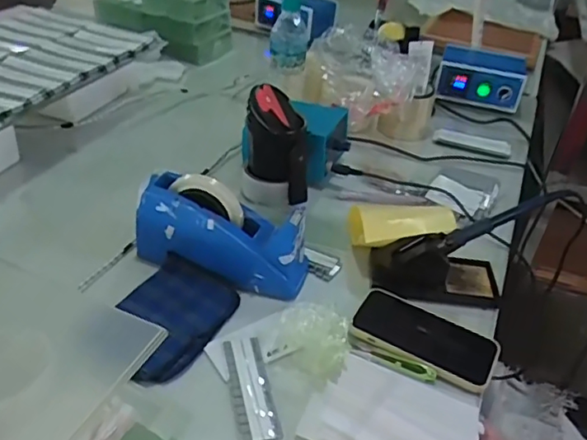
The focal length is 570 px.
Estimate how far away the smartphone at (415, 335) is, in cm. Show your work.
Edges: (357, 310), (492, 370)
Actual size parallel to the image plane ~ 17.2 cm
Size in pixels = sqrt((492 - 357)**2 + (370 - 310)**2) = 148 px
Depth = focal length * actual size / size in pixels = 570 * 17.2 / 148 = 66.2 cm
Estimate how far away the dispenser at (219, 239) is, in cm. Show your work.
Edges: (136, 212), (306, 258)
Actual size parallel to the image plane ~ 21.7 cm
Size in pixels = sqrt((306 - 136)**2 + (258 - 212)**2) = 176 px
Depth = focal length * actual size / size in pixels = 570 * 21.7 / 176 = 70.3 cm
